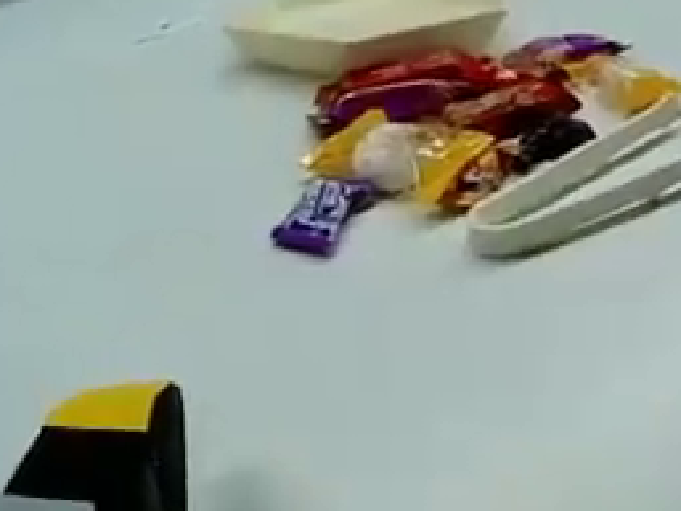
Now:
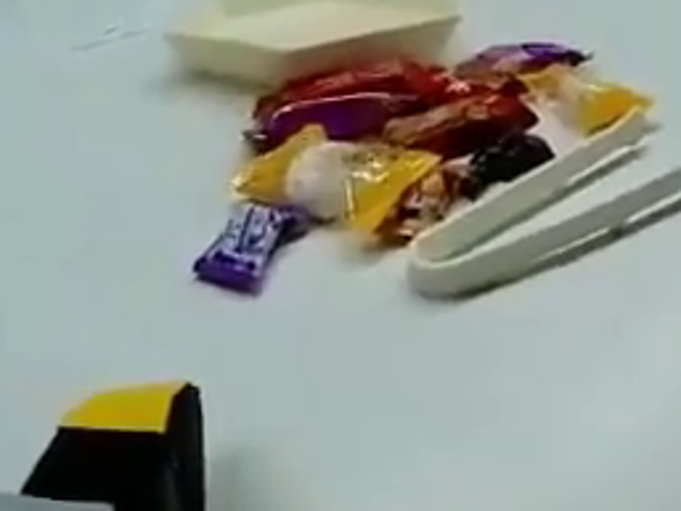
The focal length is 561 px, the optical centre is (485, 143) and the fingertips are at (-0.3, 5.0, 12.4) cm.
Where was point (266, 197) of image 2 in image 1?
[335, 173]
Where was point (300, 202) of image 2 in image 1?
[368, 177]
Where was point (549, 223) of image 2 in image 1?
[594, 194]
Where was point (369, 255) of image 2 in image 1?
[432, 222]
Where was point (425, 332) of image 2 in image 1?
[481, 292]
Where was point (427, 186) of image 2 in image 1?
[484, 162]
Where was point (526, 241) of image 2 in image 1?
[573, 209]
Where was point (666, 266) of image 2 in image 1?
out of view
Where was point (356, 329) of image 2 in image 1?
[418, 291]
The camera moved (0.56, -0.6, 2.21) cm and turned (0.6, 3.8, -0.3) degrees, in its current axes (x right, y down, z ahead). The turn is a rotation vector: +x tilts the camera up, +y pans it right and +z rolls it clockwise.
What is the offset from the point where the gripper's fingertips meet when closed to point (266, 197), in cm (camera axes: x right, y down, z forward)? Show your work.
In image 1: (335, 173)
Lens distortion: too large to triangulate
Estimated depth ≈ 20.6 cm
Right of the camera ≈ -8.5 cm
Down from the camera ≈ 2.1 cm
From the fingertips = (right, down, depth) - fingertips = (-8.5, 2.1, 20.6) - (-0.3, 5.0, 12.4) = (-8.2, -2.9, 8.2) cm
Between the fingers? no
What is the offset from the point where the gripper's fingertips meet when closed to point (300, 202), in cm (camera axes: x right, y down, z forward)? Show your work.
In image 1: (368, 177)
Lens distortion: too large to triangulate
Estimated depth ≈ 20.2 cm
Right of the camera ≈ -7.0 cm
Down from the camera ≈ 2.2 cm
From the fingertips = (right, down, depth) - fingertips = (-7.0, 2.2, 20.2) - (-0.3, 5.0, 12.4) = (-6.7, -2.8, 7.8) cm
Between the fingers? no
